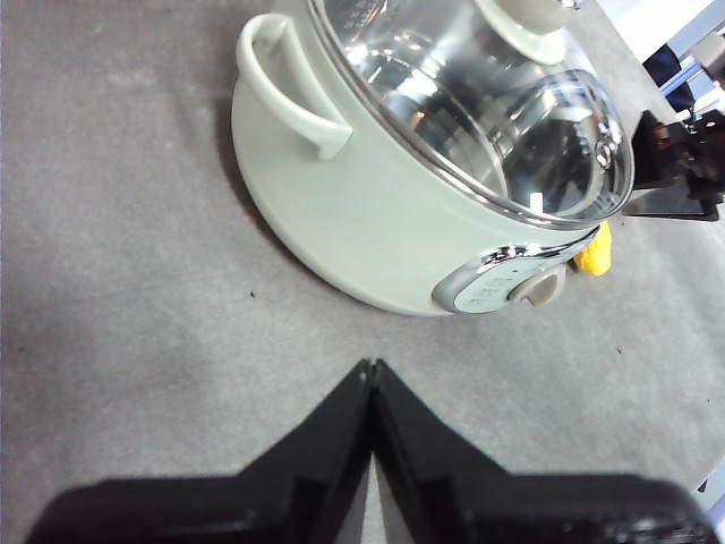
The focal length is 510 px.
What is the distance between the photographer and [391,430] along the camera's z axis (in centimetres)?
9.2

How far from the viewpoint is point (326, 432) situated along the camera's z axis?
0.092 m

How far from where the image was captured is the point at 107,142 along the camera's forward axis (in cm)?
31.6

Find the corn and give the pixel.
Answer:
(591,251)

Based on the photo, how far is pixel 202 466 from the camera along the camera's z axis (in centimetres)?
25.9

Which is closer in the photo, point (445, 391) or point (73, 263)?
point (73, 263)

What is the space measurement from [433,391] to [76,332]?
0.218m

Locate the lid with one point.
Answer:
[476, 102]

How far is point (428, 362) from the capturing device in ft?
1.190

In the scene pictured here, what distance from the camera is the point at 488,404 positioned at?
0.373m

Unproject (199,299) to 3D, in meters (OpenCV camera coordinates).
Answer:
(-0.099, 0.016, 0.299)

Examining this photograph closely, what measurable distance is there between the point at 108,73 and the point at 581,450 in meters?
0.432

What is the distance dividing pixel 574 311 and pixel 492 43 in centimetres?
27.9

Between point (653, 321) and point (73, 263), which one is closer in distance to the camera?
point (73, 263)

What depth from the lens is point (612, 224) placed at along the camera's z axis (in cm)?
58.5

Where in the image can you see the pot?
(363, 217)

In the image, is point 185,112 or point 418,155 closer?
point 418,155

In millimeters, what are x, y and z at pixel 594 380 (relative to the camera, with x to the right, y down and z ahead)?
(191, 92, 443)

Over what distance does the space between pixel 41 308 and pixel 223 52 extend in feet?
0.803

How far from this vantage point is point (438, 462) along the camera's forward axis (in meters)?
0.081
